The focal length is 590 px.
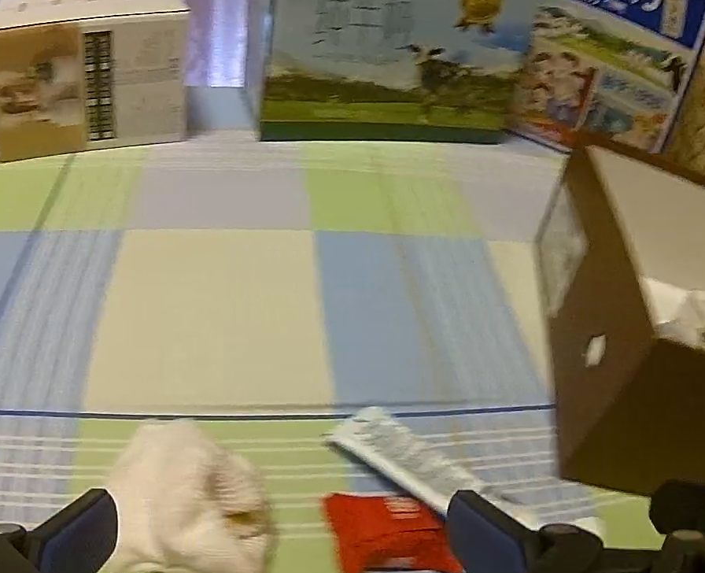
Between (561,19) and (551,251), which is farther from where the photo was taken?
(561,19)

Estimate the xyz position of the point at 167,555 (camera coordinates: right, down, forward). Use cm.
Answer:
(-7.5, 10.9, 21.3)

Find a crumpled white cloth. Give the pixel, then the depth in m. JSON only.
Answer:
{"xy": [193, 512], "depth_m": 0.212}

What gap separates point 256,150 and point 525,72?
33.1cm

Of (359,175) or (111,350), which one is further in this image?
(359,175)

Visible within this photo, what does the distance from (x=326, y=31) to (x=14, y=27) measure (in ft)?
0.89

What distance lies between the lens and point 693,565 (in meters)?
0.08

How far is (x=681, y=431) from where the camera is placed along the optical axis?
0.28 m

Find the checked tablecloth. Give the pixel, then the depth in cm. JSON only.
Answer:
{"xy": [213, 319], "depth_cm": 36.8}

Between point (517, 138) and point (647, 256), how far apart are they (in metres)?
0.25

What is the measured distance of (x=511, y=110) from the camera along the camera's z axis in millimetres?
671

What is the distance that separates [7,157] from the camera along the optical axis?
461mm

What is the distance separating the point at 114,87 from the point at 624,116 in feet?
1.79

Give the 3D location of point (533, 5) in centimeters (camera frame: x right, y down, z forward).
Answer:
(19.0, -29.0, 53.5)

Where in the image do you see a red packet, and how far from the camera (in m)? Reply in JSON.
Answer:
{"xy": [390, 541], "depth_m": 0.252}

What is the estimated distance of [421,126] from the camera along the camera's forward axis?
1.973 ft

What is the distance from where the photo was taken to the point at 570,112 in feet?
2.11

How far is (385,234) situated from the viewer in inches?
18.57

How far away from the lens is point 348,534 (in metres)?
0.26
